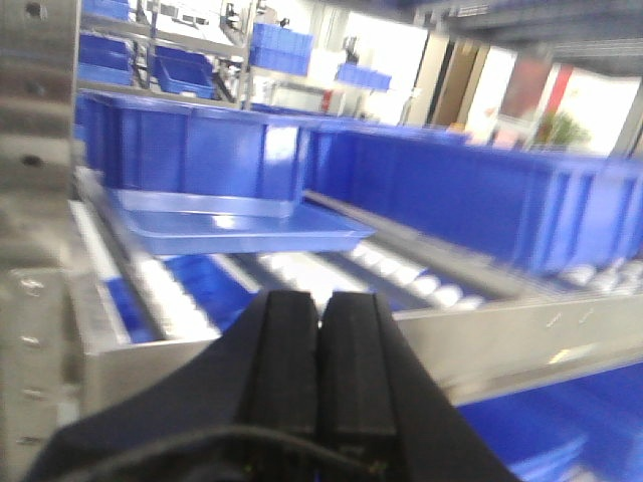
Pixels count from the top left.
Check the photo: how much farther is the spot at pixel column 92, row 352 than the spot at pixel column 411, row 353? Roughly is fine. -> Looks like 21 centimeters.
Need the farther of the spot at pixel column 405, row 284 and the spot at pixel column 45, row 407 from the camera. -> The spot at pixel column 405, row 284, I'd say.
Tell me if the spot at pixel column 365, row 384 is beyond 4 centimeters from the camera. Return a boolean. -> true
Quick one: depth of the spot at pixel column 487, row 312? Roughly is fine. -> About 47 centimeters.
